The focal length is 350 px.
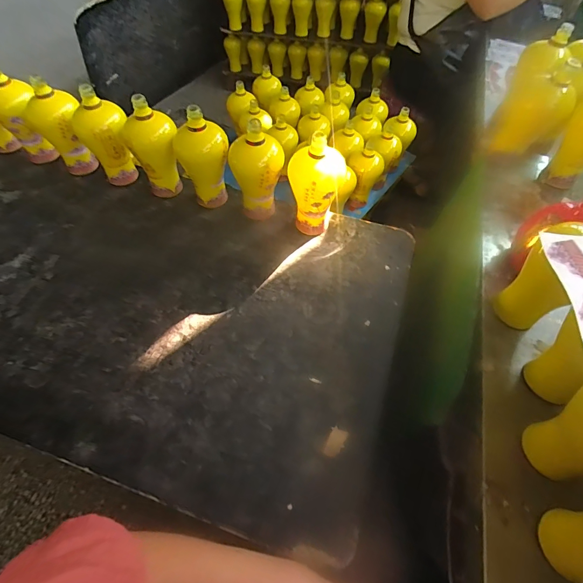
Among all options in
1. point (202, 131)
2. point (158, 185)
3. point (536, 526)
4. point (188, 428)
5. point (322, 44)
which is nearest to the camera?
point (536, 526)

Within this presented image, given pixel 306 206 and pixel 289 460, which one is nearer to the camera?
pixel 289 460

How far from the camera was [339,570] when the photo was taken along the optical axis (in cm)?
45.3

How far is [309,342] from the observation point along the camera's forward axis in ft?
2.110

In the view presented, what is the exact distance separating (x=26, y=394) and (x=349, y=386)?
0.532 m

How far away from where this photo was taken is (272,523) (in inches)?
18.99

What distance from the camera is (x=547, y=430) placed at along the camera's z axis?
0.431 meters

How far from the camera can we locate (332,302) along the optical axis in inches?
27.44

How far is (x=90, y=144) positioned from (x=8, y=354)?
0.491m

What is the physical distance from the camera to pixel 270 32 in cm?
209.7

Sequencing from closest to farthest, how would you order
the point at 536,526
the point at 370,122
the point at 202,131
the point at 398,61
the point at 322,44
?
1. the point at 536,526
2. the point at 202,131
3. the point at 370,122
4. the point at 398,61
5. the point at 322,44

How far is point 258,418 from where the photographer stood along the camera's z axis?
0.562m

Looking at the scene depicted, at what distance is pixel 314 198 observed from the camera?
0.678 meters

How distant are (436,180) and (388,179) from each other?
0.580 meters

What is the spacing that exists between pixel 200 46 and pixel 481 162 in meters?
2.081

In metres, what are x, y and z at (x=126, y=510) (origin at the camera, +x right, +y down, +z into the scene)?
(-0.459, 0.611, 0.984)

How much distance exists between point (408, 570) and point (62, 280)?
0.778 m

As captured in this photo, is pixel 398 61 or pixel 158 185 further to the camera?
pixel 398 61

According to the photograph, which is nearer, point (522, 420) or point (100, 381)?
point (522, 420)

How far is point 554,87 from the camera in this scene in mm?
694

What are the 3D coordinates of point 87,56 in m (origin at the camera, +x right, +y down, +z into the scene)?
(-0.979, -1.123, 1.689)

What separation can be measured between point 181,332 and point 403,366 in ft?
1.319

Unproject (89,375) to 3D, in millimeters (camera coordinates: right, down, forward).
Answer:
(-344, 144, 602)
